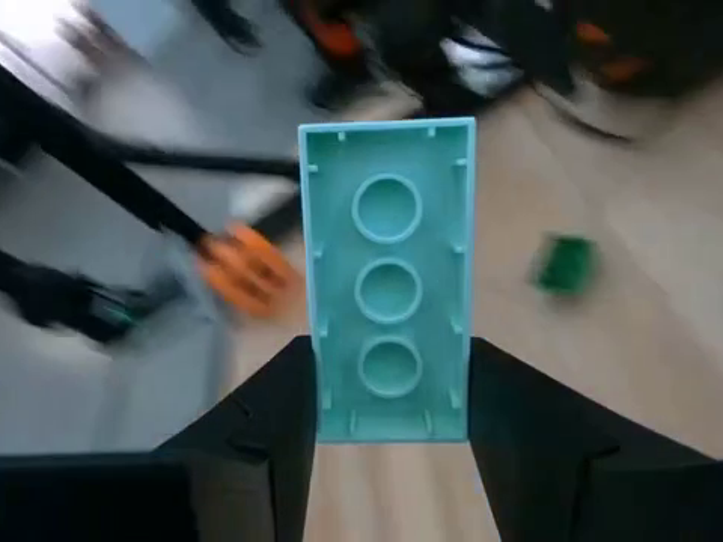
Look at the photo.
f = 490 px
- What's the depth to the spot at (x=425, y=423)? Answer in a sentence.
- From the lens, the spot at (x=425, y=423) is about 0.102 metres away.
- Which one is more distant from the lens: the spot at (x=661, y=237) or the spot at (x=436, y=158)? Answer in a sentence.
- When the spot at (x=661, y=237) and the spot at (x=436, y=158) are compared by camera distance, the farther is the spot at (x=661, y=237).
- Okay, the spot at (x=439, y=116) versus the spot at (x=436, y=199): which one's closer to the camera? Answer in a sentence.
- Of the spot at (x=439, y=116) and the spot at (x=436, y=199), the lower depth value goes to the spot at (x=436, y=199).
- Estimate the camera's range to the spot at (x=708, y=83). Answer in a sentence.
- From the lens, the spot at (x=708, y=83) is about 0.405 metres away.
